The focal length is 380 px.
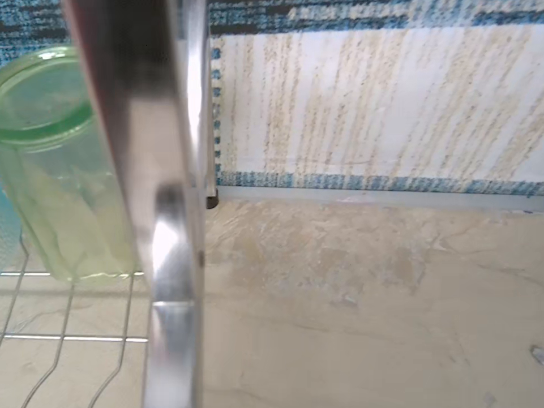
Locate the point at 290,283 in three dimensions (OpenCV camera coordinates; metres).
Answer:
(0.009, 0.051, 0.267)

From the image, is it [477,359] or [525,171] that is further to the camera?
[525,171]

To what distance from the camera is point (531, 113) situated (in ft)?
1.034

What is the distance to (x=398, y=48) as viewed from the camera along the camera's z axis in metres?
0.278

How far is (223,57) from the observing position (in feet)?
0.888

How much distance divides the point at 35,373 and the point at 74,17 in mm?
235

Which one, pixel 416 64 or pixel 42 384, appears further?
pixel 416 64

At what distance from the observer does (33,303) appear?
23.2cm

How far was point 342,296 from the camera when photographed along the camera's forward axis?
266 mm

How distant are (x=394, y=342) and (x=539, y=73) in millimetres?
178

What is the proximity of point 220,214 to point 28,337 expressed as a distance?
0.162 meters

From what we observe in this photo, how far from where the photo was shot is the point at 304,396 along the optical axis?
0.223 meters

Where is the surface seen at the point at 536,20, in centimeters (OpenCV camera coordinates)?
(13.9, -9.4, 27.2)

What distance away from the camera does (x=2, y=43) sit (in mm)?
246

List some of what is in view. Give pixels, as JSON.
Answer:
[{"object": "green cup", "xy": [55, 169]}]

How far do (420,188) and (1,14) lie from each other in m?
0.342

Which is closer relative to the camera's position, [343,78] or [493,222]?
[343,78]

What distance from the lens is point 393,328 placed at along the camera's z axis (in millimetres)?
257
